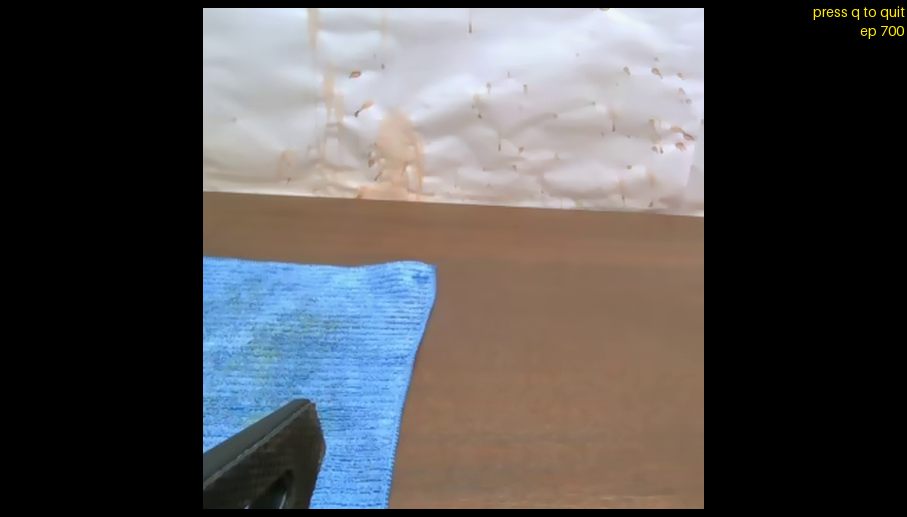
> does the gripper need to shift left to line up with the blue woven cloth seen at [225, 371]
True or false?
true
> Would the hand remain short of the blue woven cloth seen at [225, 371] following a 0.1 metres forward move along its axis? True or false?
true
